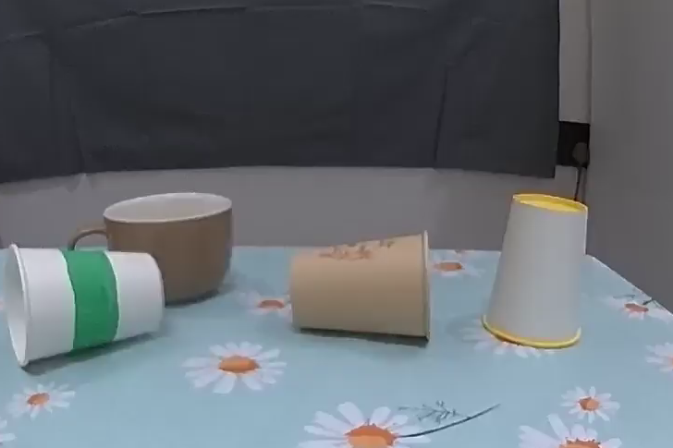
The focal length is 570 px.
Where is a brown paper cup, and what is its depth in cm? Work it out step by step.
Pixel: (362, 285)
Edge pixels: (288, 288), (430, 288)
Apparent size = 430 - 288 = 142 px
Actual size: about 8.8 cm
Distance from the camera = focal length * actual size / apparent size = 570 * 8.8 / 142 = 35.3 cm
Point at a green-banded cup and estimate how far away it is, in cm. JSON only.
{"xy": [82, 302], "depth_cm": 31.9}
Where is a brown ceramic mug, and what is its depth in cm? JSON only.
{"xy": [168, 242], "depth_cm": 38.9}
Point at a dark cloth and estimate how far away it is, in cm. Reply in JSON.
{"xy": [270, 30], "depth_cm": 94.7}
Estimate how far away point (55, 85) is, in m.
1.02
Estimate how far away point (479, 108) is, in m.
0.97
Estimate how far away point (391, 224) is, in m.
1.06
